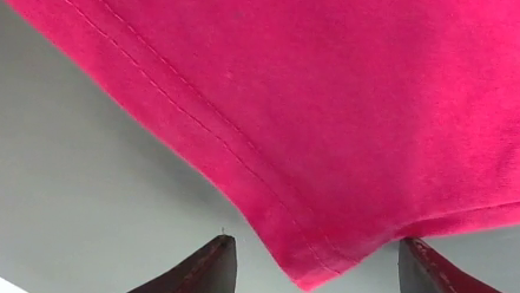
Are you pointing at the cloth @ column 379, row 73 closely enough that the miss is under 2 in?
No.

